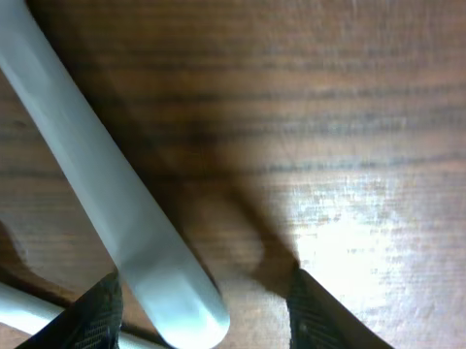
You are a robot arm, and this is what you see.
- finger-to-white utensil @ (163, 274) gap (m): 0.014
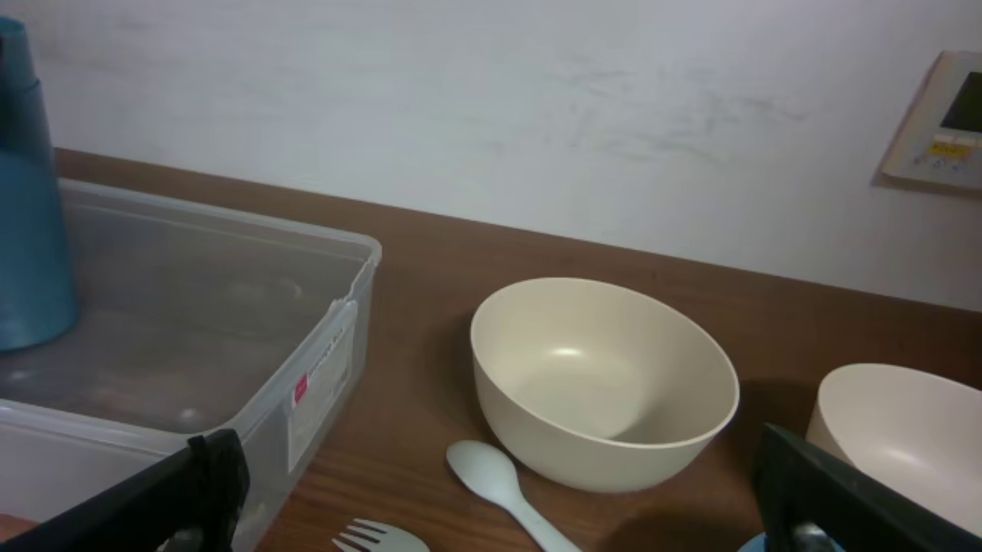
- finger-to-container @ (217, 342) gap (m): 0.340
